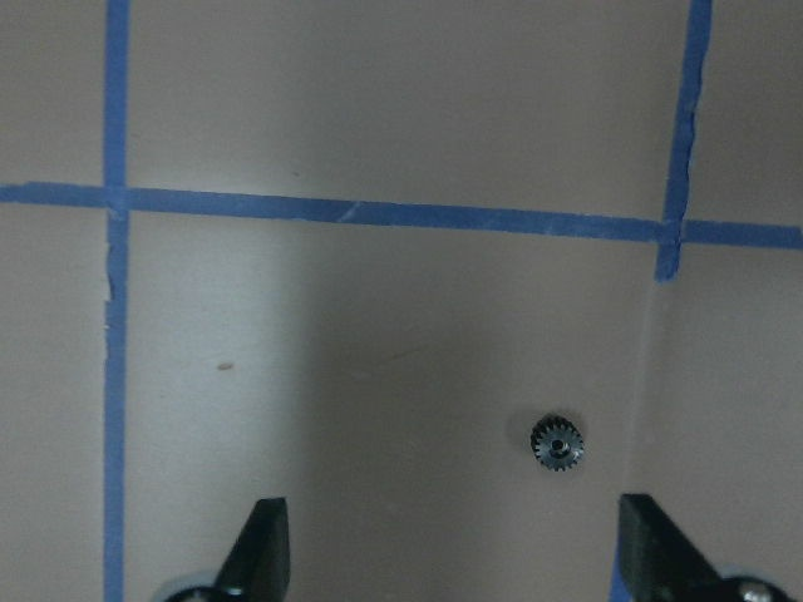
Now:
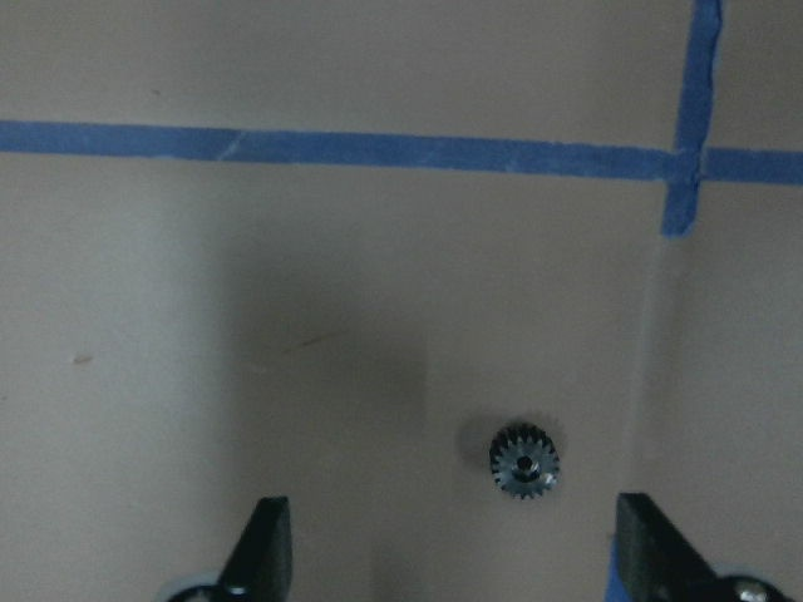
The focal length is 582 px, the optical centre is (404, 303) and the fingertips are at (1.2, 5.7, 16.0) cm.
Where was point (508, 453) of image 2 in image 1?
[546, 437]
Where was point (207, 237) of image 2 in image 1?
[326, 277]
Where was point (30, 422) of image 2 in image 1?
[179, 414]
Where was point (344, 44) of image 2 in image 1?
[431, 144]
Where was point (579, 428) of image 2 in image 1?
[596, 419]
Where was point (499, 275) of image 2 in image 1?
[539, 307]
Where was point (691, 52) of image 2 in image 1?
[674, 155]
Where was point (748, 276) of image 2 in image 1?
[717, 311]
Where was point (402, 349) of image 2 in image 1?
[466, 360]
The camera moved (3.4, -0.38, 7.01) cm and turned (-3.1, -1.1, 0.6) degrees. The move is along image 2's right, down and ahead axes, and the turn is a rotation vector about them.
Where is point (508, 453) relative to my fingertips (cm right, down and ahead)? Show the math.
Same point in image 1: (546, 437)
Lens distortion: small
With the camera's turn undone = (546, 437) rotated by (3.1, 1.1, -0.6) degrees = (558, 403)
Shift in x = 558 - 508 = 50 px
Pixels from centre = 558 - 404 = 154 px
Depth = (focal length · move right - pixels from centre · move ahead) / shift = (582 · 3.4 - 154 · 7.01) / 50 = (1978.8 - 1079.54) / 50 = 899.26 / 50 = 18.0 cm
Right of the camera = (x - centre x) · depth / focal length = (508 - 404) · 18.0 / 582 = 3.2 cm
Down from the camera = (y - centre y) · depth / focal length = (453 - 303) · 18.0 / 582 = 4.6 cm
From the fingertips = (right, down, depth) - fingertips = (3.2, 4.6, 18.0) - (1.2, 5.7, 16.0) = (2.0, -1.1, 2.0) cm
Between the fingers? no
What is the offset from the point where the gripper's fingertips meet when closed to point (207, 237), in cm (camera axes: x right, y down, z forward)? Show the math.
Same point in image 1: (326, 277)
Lens distortion: small
With the camera's turn undone = (326, 277) rotated by (3.1, 1.1, -0.6) degrees = (337, 246)
Shift in x = 337 - 207 = 130 px
Pixels from centre = 337 - 404 = -67 px
Depth = (focal length · move right - pixels from centre · move ahead) / shift = (582 · 3.4 - (-67) · 7.01) / 130 = (1978.8 - (-469.67)) / 130 = 2448.47 / 130 = 18.8 cm
Right of the camera = (x - centre x) · depth / focal length = (207 - 404) · 18.8 / 582 = -6.4 cm
Down from the camera = (y - centre y) · depth / focal length = (237 - 303) · 18.8 / 582 = -2.1 cm
From the fingertips = (right, down, depth) - fingertips = (-6.4, -2.1, 18.8) - (1.2, 5.7, 16.0) = (-7.6, -7.8, 2.8) cm
Between the fingers? no
